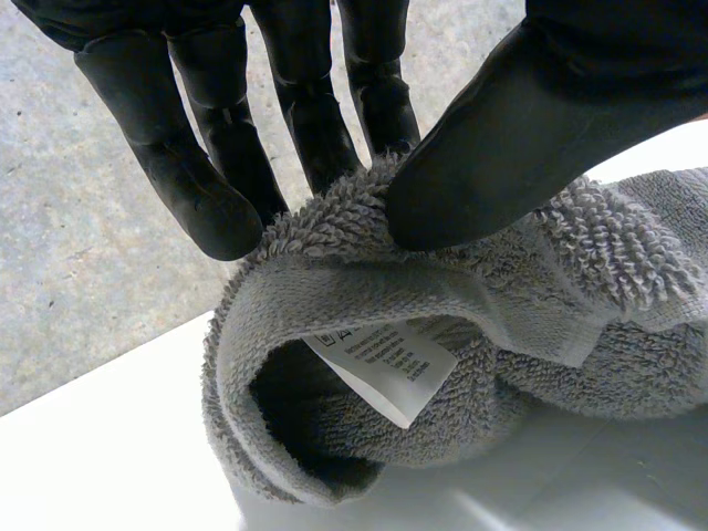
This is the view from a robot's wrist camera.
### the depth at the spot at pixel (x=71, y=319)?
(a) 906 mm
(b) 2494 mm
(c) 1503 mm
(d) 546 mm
(d)

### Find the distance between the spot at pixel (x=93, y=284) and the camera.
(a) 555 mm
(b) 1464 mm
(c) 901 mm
(a)

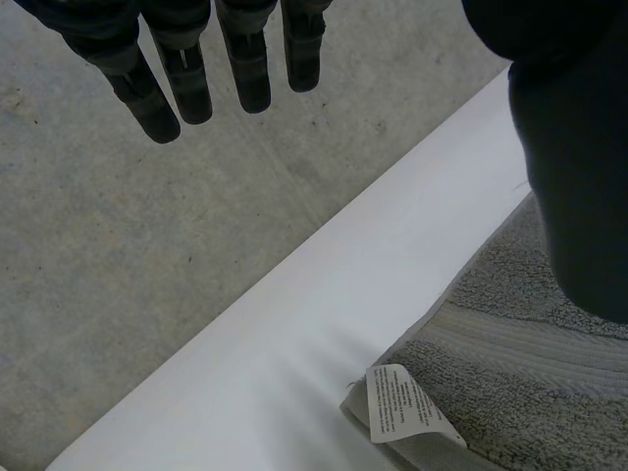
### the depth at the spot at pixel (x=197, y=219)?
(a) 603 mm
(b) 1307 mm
(a)

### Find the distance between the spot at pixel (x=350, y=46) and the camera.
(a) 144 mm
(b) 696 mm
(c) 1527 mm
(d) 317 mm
(b)

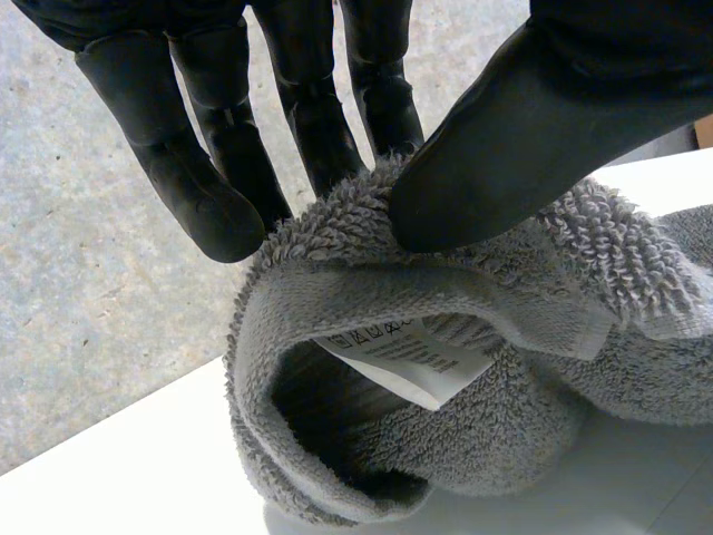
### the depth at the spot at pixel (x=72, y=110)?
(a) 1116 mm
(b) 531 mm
(b)

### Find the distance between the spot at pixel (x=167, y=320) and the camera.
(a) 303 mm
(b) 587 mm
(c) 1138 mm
(b)

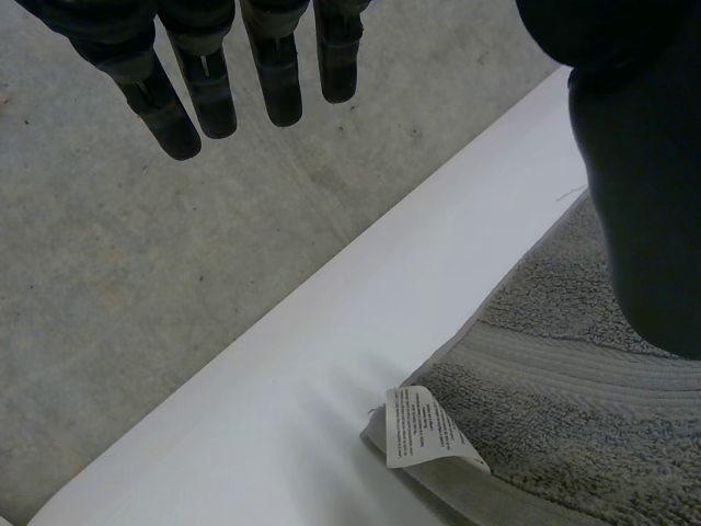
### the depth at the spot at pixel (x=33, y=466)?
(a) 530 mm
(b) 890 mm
(a)

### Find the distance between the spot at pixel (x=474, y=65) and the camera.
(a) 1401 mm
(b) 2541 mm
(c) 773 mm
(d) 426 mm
(c)

